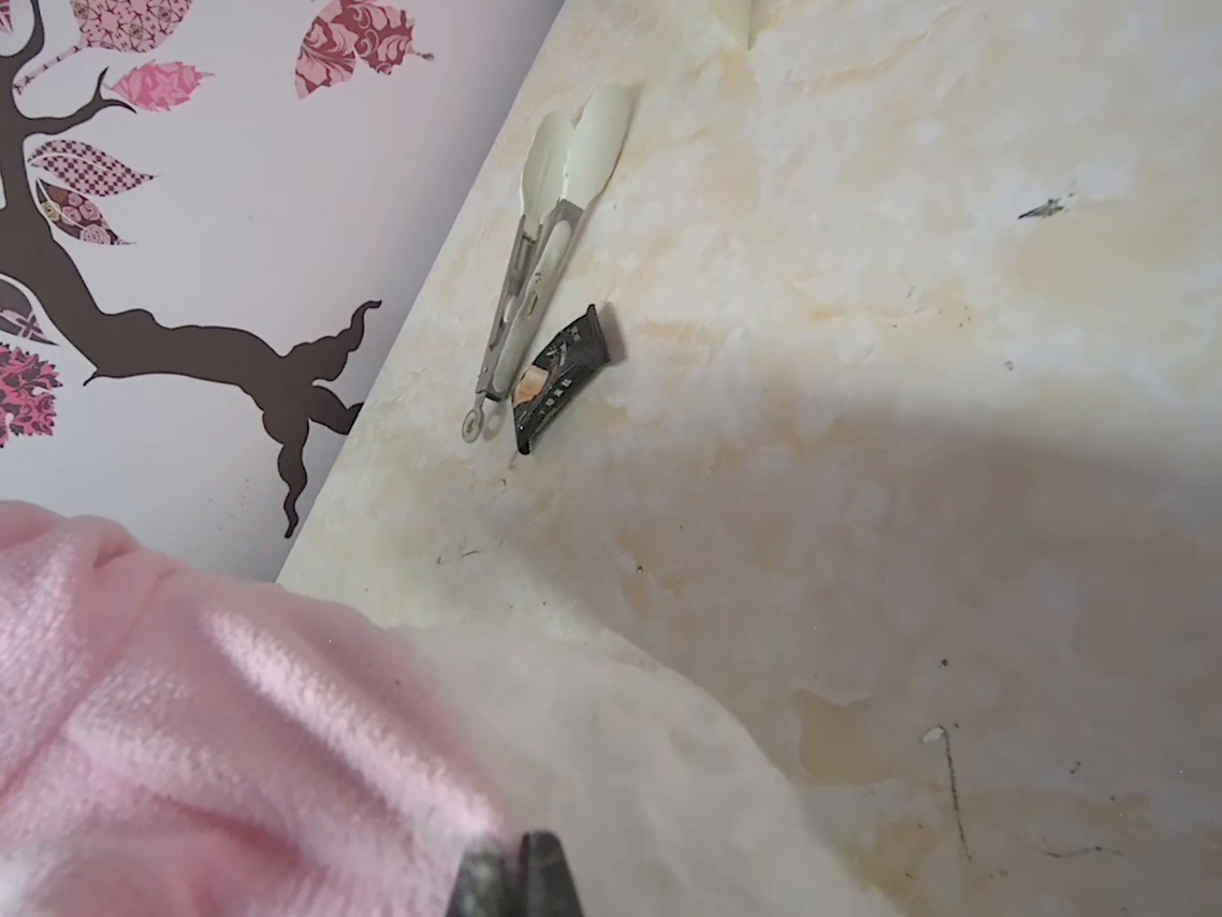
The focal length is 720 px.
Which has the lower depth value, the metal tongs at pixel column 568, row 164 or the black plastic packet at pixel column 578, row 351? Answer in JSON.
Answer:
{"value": "black plastic packet"}
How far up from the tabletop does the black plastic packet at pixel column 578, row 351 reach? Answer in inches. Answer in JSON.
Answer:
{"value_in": 0.7}
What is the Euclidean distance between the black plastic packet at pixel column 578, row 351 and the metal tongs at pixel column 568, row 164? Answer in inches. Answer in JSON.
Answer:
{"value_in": 6.0}
